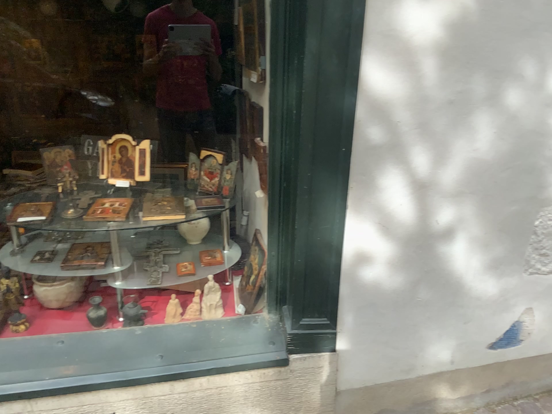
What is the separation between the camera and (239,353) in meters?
1.52

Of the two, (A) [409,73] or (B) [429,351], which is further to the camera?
(B) [429,351]

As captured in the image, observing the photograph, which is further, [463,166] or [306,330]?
[306,330]

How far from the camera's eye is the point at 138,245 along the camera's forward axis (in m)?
1.84

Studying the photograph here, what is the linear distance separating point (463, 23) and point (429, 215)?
575 mm

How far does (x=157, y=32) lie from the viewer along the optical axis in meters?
1.32

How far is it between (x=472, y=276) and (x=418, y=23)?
2.89ft

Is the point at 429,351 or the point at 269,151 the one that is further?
the point at 429,351

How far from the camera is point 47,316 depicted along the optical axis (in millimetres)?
1674

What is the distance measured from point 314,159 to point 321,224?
0.21 metres

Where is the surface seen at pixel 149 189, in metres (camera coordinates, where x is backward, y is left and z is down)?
(-1.74, 0.47, -0.07)

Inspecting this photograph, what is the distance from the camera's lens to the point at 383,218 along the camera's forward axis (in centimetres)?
144

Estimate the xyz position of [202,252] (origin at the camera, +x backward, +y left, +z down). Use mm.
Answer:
(-1907, 287, 188)

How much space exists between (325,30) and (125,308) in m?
1.24

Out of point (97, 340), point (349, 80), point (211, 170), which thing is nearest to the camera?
point (349, 80)

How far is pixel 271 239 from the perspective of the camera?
5.44ft

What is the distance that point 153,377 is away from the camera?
1.46 meters

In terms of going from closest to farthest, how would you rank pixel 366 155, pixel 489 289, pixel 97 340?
pixel 366 155 < pixel 97 340 < pixel 489 289

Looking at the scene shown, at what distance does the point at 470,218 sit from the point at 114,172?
1329 mm

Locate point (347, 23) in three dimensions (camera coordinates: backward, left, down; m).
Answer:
(-1.19, -0.20, -0.48)

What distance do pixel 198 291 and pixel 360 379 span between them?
0.71 metres

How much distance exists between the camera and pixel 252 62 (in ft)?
4.76

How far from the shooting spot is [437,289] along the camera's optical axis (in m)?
1.59
